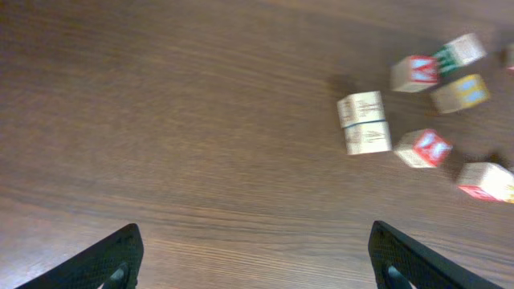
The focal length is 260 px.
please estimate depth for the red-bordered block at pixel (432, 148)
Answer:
Around 26.8 centimetres.
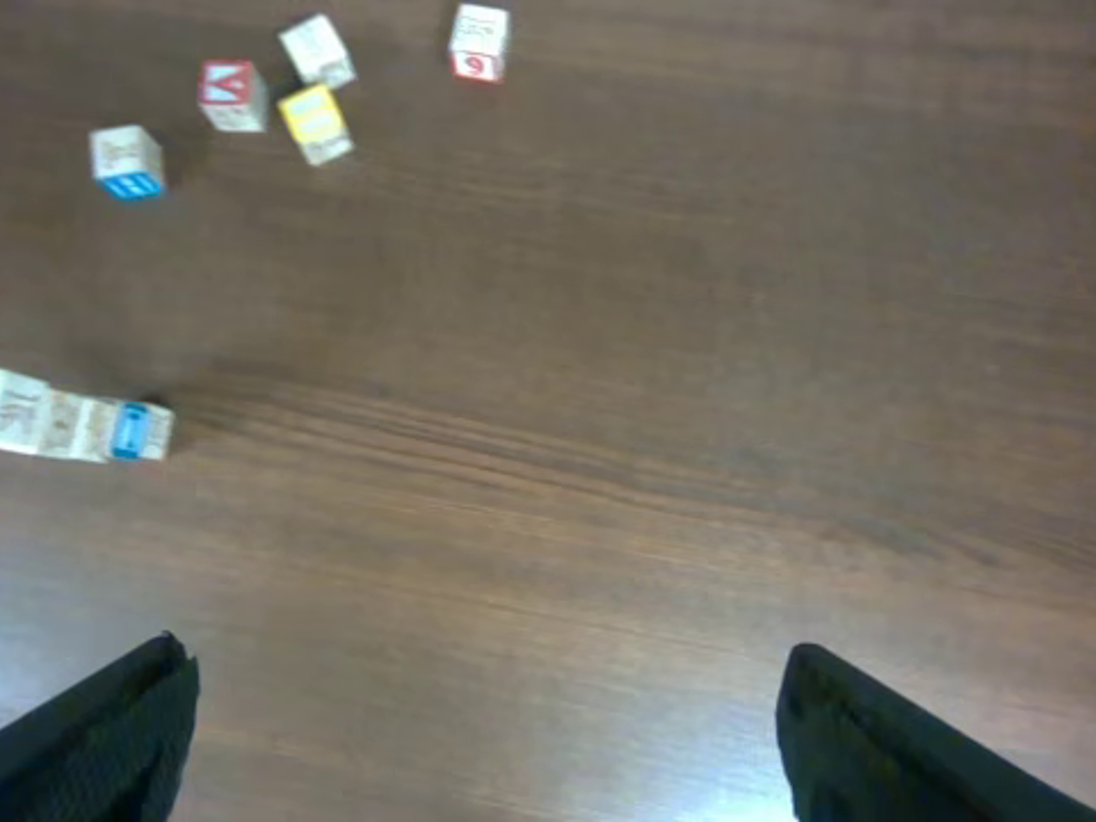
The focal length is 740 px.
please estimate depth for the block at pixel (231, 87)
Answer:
Around 44.9 centimetres.
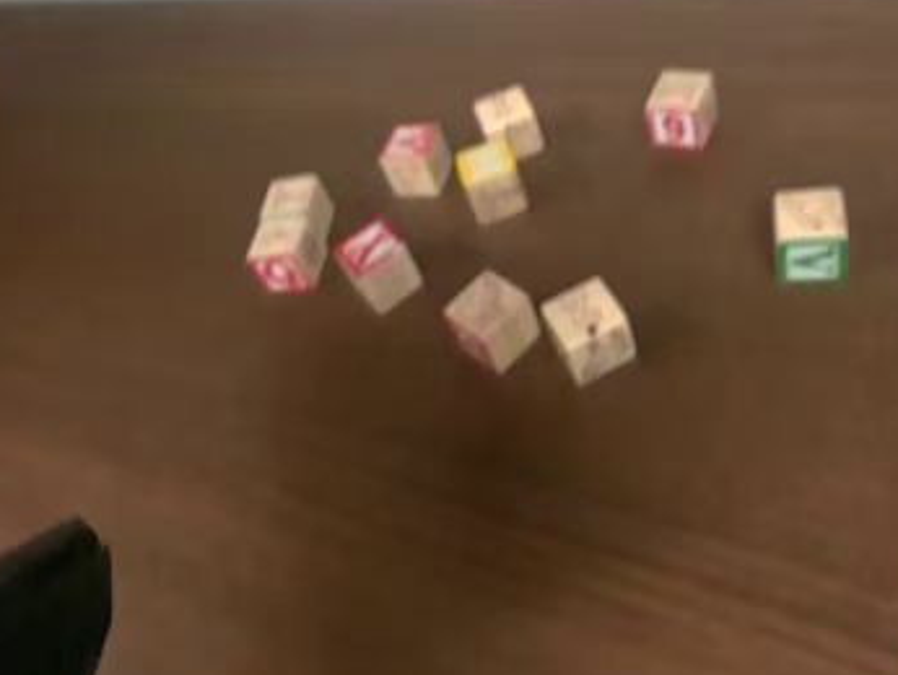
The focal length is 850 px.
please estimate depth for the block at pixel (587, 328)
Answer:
Around 37.0 centimetres.
